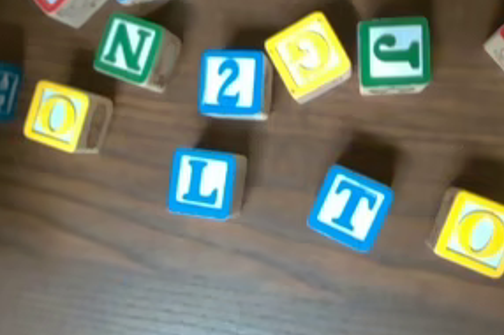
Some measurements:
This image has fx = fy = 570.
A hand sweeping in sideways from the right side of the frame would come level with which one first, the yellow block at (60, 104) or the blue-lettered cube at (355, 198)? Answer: The blue-lettered cube
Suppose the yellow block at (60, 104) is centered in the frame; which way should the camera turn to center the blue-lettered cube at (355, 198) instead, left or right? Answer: Right
